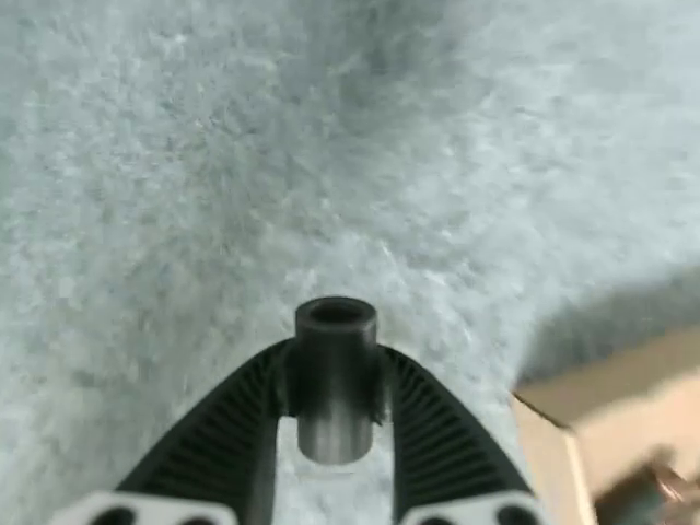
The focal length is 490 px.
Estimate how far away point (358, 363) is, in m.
0.113
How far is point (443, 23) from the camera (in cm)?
23.0
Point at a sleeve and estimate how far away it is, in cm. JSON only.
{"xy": [336, 384], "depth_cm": 11.3}
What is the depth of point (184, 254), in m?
0.217
